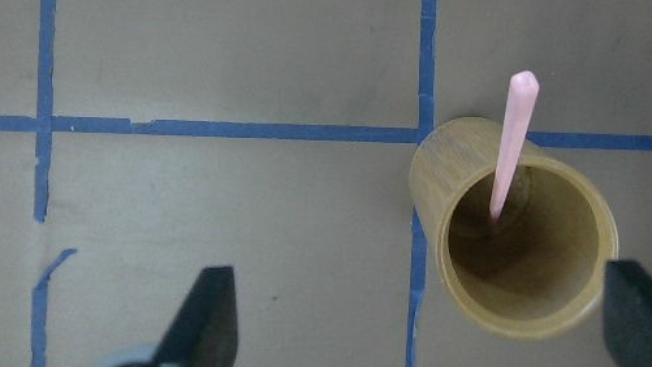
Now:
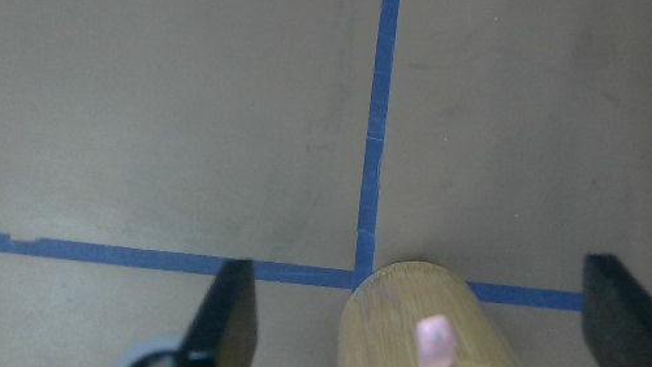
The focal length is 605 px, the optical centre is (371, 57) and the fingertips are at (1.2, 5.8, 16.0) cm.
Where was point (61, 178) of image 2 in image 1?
[168, 70]
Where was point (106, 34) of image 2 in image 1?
out of view
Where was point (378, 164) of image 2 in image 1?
[432, 38]
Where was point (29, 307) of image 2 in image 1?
[153, 176]
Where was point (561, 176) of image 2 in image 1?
[589, 37]
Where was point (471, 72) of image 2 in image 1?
out of view
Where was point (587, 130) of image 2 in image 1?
out of view
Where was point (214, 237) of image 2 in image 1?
[299, 109]
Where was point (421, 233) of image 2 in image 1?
[472, 93]
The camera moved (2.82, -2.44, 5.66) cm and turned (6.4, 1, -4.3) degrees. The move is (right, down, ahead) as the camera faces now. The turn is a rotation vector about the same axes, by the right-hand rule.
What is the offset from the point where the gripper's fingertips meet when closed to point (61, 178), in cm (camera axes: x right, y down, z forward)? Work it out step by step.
Same point in image 1: (168, 70)
Lens distortion: small
Without the rotation = (168, 70) rotated by (-6.4, -1, 4.3) degrees = (152, 122)
Shift in x = 152 - 61 = 91 px
Pixels from centre = 152 - 371 = -219 px
Depth = (focal length * move right - pixels from centre * move ahead) / shift = (605 * 2.82 - (-219) * 5.66) / 91 = (1706.1 - (-1239.54)) / 91 = 2945.64 / 91 = 32.4 cm
Right of the camera = (x - centre x) * depth / focal length = (61 - 371) * 32.4 / 605 = -16.6 cm
Down from the camera = (y - centre y) * depth / focal length = (178 - 57) * 32.4 / 605 = 6.5 cm
Offset = (right, down, depth) - fingertips = (-16.6, 6.5, 32.4) - (1.2, 5.8, 16.0) = (-17.8, 0.7, 16.4) cm
Between the fingers? no
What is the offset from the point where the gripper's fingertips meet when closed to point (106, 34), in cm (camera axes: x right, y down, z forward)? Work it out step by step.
Same point in image 1: out of view, so can't triangulate
Depth by eye ≈ 33.2 cm
Right of the camera = (x - centre x) * depth / focal length = (106 - 371) * 33.2 / 605 = -14.5 cm
Down from the camera = (y - centre y) * depth / focal length = (34 - 57) * 33.2 / 605 = -1.3 cm
Offset = (right, down, depth) - fingertips = (-14.5, -1.3, 33.2) - (1.2, 5.8, 16.0) = (-15.7, -7.1, 17.2) cm
Between the fingers? no
